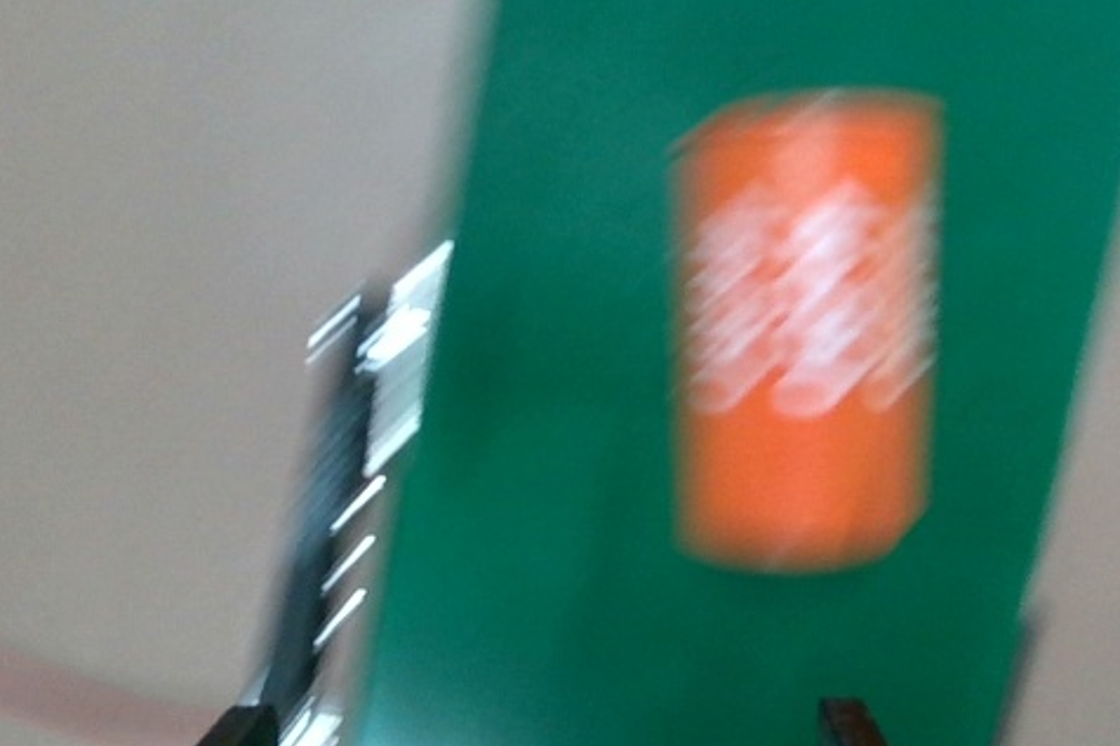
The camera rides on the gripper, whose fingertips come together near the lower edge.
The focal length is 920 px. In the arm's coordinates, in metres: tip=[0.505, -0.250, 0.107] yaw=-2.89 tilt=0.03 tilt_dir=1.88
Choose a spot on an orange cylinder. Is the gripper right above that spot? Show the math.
Orange cylinder: at (805, 191)
Going straight down, the gripper lands at: (567, 623)
Error right in the picture ~ 0.054 m
Error up in the picture ~ 0.096 m
Picture right, in the arm's axes = (cos(yaw), sin(yaw)) = (cos(-2.89), sin(-2.89)) = (-0.969, -0.249)
Picture up, in the arm's axes = (-sin(yaw), cos(yaw)) = (0.249, -0.969)
Move = error right * picture right + error up * picture up = 0.054 * (-0.969, -0.249) + 0.096 * (0.249, -0.969) = (-0.028, -0.106) m
Target = tip + move = (0.505, -0.250) + (-0.028, -0.106) = (0.477, -0.356) m
Distance to move = sqrt((-0.028)**2 + (-0.106)**2) = 0.110 m
Lined up (within 0.02 m)? 0.110 >= 0.02, so no
